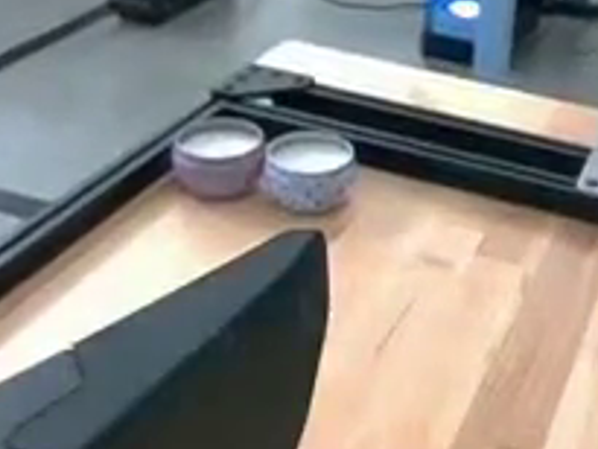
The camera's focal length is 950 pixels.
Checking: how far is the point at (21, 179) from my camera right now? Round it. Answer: about 234 cm
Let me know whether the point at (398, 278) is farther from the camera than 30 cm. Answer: yes
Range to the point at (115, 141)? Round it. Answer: about 247 cm
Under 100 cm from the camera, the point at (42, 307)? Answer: yes
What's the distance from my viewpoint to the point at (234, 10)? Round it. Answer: about 319 cm
